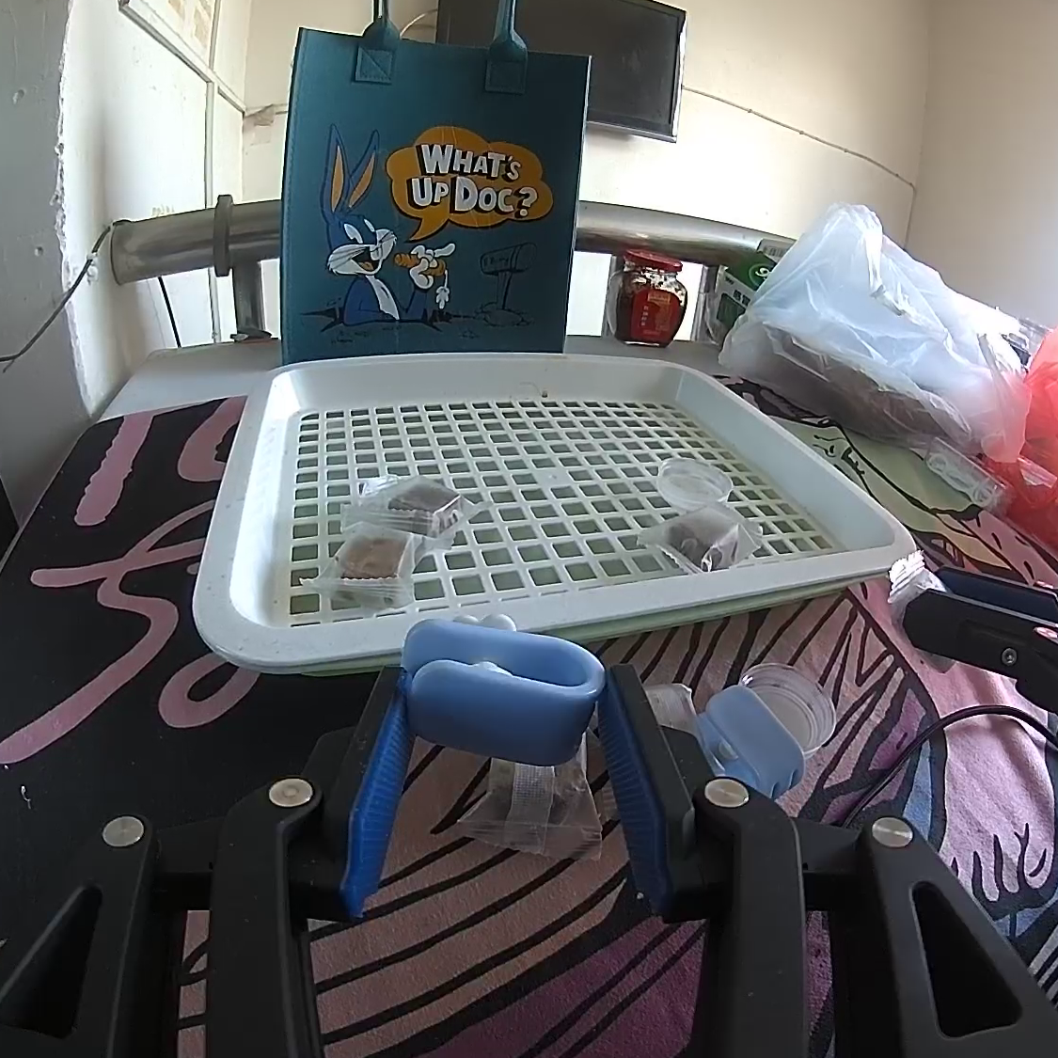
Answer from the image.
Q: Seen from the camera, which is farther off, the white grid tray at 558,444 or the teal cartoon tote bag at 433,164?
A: The teal cartoon tote bag.
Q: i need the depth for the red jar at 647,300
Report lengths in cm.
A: The depth is 56.4 cm.
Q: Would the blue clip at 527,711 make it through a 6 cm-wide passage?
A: yep
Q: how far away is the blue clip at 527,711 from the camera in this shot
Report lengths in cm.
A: That's 10.6 cm.
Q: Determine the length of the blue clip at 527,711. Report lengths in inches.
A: Best guess, 1.5 in.
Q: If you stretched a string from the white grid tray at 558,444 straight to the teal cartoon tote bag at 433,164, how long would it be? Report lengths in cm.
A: It comes to 28.4 cm.
